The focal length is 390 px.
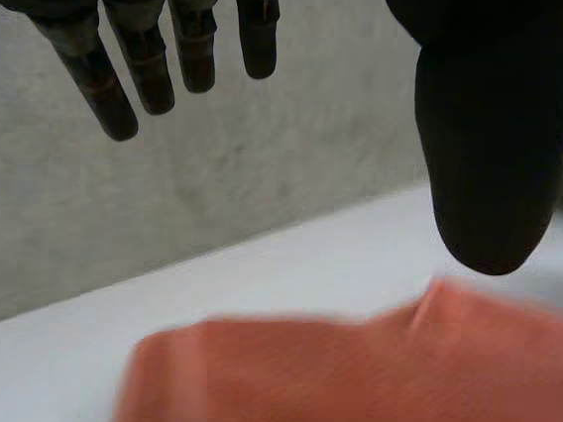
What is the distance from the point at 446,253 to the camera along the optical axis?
1.680 ft

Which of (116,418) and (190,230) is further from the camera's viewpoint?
(190,230)

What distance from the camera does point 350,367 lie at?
0.316m

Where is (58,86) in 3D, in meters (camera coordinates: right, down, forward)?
(-0.309, -0.173, 0.530)

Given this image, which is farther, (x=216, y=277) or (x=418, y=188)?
(x=418, y=188)

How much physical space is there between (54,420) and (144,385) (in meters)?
0.075

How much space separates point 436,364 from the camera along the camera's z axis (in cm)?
30.5

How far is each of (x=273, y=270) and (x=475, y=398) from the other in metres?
0.320

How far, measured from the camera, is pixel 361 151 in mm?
825

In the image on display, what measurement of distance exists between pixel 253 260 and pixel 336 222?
0.660 feet

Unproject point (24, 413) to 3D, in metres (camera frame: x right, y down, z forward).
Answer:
(-0.222, 0.175, 0.326)

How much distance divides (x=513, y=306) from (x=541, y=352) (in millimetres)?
48

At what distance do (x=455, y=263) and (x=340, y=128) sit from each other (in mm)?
397

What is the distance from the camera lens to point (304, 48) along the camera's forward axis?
72.2cm

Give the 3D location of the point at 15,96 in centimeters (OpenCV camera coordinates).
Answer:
(-35.5, -15.3, 50.7)

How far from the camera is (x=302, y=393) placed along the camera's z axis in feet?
0.975

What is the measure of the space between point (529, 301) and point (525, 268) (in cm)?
7.7

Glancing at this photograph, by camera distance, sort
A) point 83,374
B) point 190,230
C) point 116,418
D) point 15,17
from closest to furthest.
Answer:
point 116,418 < point 83,374 < point 15,17 < point 190,230

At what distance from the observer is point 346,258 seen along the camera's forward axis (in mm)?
551

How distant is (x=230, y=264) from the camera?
603mm

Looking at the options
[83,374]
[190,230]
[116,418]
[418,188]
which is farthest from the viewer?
[418,188]

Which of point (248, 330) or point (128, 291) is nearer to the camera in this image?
point (248, 330)

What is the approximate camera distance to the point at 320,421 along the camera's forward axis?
270 millimetres
